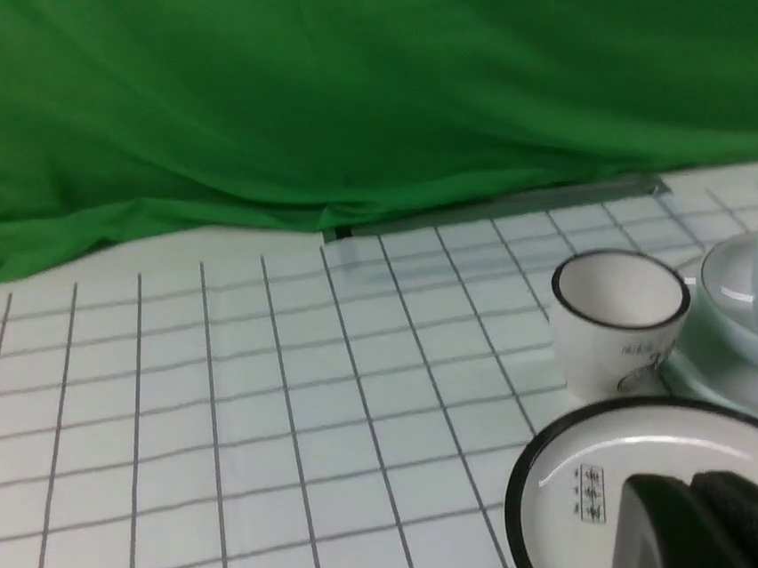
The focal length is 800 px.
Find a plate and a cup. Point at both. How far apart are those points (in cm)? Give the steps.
Plate: pixel (667, 436), depth ≈ 46.7 cm
Cup: pixel (620, 305), depth ≈ 50.0 cm
Offset across the image ≈ 7.9 cm
Depth offset = 50.0 - 46.7 = 3.3 cm
Total distance = √(offset across the image² + depth offset²) = √(7.9² + 3.3²) = 8.6 cm
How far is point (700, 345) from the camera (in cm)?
52.4
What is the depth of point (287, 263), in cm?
62.7
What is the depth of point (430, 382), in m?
0.522
